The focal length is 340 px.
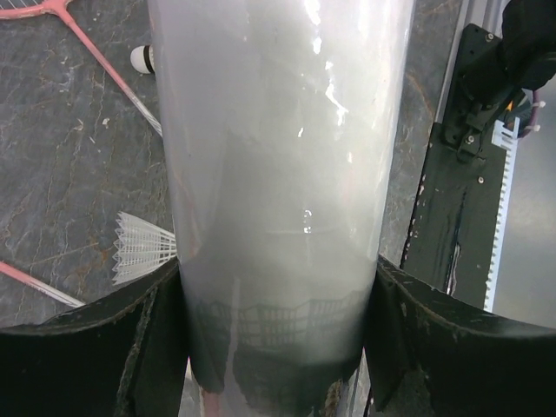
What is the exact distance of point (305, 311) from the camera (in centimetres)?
8.8

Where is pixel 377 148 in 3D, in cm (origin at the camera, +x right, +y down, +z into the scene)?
(2.3, -1.5, 8.4)

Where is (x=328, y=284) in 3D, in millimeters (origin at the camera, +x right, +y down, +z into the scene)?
(12, 19, 88)

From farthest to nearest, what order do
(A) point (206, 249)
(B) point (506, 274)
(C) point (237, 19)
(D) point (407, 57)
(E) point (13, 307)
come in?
(D) point (407, 57)
(B) point (506, 274)
(E) point (13, 307)
(A) point (206, 249)
(C) point (237, 19)

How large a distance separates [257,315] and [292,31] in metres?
0.066

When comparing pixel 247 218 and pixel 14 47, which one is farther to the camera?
pixel 14 47

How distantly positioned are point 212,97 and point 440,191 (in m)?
0.407

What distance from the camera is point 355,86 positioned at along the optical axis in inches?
2.93

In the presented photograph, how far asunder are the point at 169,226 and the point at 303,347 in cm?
27.2

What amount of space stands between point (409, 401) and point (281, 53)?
3.41 inches

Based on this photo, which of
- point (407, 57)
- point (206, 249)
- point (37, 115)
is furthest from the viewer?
point (407, 57)

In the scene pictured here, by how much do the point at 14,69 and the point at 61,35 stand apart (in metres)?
0.057

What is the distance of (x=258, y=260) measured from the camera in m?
0.082

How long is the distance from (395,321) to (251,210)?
5.1cm

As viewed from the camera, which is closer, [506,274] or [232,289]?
[232,289]

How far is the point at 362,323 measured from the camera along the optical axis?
105 millimetres

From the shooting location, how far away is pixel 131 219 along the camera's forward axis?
1.072 feet

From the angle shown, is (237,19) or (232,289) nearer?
(237,19)

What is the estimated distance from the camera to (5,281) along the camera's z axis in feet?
0.959

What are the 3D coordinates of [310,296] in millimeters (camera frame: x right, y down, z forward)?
(7, 22, 87)

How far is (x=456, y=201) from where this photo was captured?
423mm

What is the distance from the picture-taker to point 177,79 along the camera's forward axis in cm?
7.6

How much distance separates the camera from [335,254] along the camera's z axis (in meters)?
0.086
